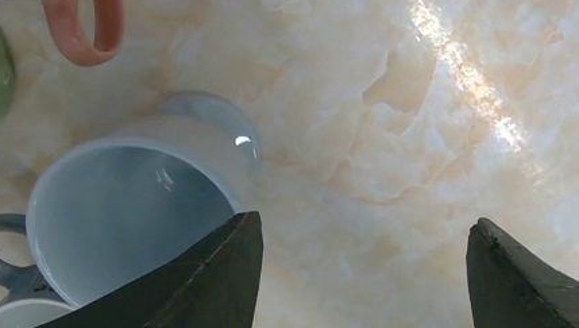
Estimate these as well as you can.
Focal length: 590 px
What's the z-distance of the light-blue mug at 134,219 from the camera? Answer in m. 0.29
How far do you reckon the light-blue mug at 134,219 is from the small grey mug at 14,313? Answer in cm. 6
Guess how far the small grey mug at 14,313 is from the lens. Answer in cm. 26
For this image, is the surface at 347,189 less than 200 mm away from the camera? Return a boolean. False
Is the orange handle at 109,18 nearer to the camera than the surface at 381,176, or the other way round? orange handle at 109,18
